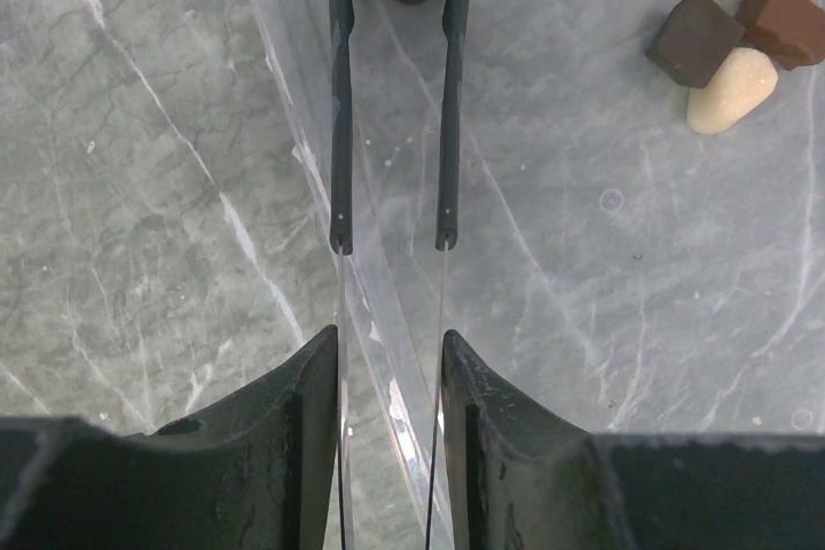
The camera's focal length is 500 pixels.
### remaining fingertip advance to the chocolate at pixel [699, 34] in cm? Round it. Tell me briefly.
11 centimeters.

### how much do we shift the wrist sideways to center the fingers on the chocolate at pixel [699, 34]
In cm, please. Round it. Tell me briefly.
It's 12 centimeters right.

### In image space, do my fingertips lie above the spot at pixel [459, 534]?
Yes.

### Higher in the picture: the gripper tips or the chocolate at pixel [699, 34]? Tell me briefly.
In the picture, the chocolate at pixel [699, 34] appears higher than the gripper tips.

